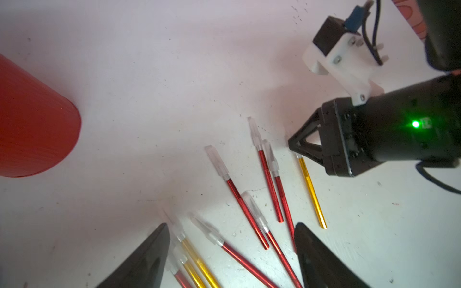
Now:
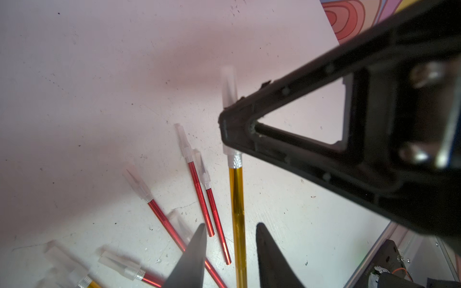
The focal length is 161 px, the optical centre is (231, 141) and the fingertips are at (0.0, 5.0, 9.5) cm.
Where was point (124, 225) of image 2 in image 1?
[208, 197]
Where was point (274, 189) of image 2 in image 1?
[345, 189]
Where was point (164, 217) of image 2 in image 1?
[238, 195]
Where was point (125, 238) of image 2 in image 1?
[208, 208]
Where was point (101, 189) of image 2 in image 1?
[192, 165]
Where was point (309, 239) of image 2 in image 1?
[393, 253]
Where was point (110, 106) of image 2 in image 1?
[199, 102]
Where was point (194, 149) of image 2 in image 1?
[263, 139]
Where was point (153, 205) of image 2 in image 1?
[230, 183]
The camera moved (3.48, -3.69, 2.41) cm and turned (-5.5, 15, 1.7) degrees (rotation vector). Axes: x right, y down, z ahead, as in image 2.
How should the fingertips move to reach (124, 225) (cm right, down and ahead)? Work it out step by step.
Match in image 1: (208, 197)
Lens distortion: small
With the camera's turn undone = (208, 197) rotated by (5.5, -15, -1.7) degrees = (165, 185)
Parallax in x = 165 - 124 = 41 px
Pixels from centre = 165 - 231 = -66 px
Depth = (focal length · move right - pixels from centre · move ahead) / parallax = (161 · 3.48 - (-66) · 2.41) / 41 = (560.28 - (-159.06)) / 41 = 719.34 / 41 = 17.5 cm
Right of the camera ≈ -11.6 cm
Down from the camera ≈ 8.5 cm
Offset = (right, down, depth) - fingertips = (-11.6, 8.5, 17.5) - (0.0, 5.0, 9.5) = (-11.6, 3.5, 8.0) cm
Between the fingers? no
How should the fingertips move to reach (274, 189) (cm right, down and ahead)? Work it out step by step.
Match in image 1: (345, 189)
Lens distortion: small
With the camera's turn undone = (345, 189) rotated by (5.5, -15, -1.7) degrees = (290, 165)
Parallax in y = 165 - 189 = -24 px
Pixels from centre = 165 - 141 = 24 px
Depth = (focal length · move down - pixels from centre · move ahead) / parallax = (161 · (-3.69) - 24 · 2.41) / (-24) = (-594.09 - 57.84) / (-24) = -651.93 / (-24) = 27.2 cm
Right of the camera ≈ 7.4 cm
Down from the camera ≈ 7.6 cm
Offset = (right, down, depth) - fingertips = (7.4, 7.6, 27.2) - (0.0, 5.0, 9.5) = (7.4, 2.6, 17.7) cm
Between the fingers? no
